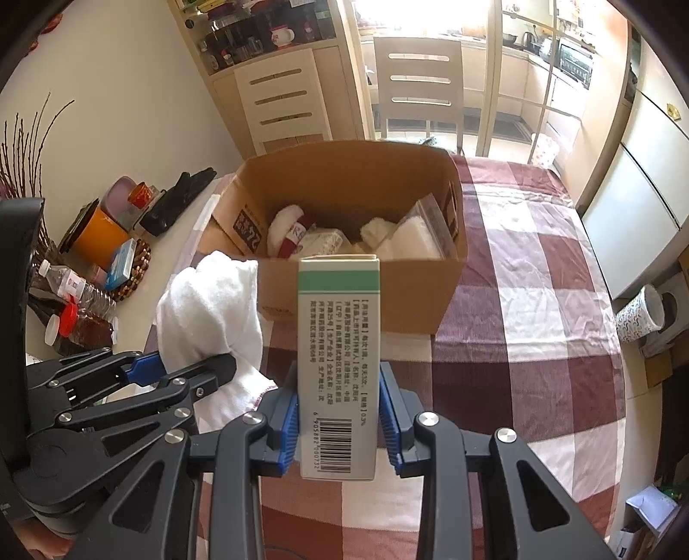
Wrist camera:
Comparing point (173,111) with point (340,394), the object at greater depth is point (173,111).
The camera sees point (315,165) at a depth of 11 inches.
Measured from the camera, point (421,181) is 10 inches away.
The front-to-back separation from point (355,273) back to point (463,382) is 7 inches.
